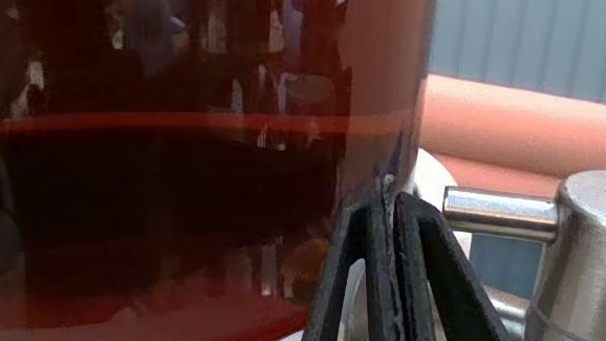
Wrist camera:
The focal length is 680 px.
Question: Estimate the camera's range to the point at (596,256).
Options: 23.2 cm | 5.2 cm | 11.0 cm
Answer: 11.0 cm

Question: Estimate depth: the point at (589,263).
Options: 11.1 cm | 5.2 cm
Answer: 11.1 cm

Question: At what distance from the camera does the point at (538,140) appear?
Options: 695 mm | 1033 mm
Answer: 1033 mm

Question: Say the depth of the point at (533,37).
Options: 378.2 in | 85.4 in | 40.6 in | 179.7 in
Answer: 40.6 in

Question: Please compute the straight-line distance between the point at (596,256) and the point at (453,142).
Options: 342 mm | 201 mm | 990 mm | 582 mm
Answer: 990 mm

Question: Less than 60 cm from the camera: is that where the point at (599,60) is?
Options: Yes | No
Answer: No

